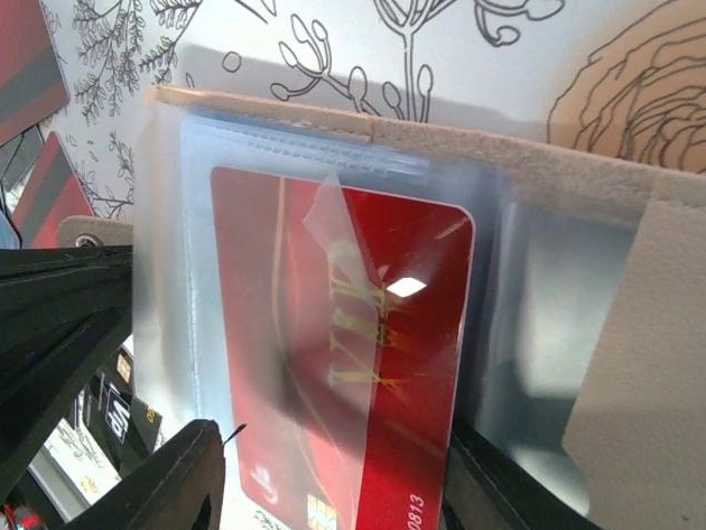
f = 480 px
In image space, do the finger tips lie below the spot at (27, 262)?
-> yes
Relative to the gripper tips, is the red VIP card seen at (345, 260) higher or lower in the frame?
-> higher
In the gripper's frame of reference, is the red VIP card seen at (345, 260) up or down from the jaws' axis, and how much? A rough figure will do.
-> up: 4 cm
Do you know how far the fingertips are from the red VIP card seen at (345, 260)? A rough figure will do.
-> 4 cm
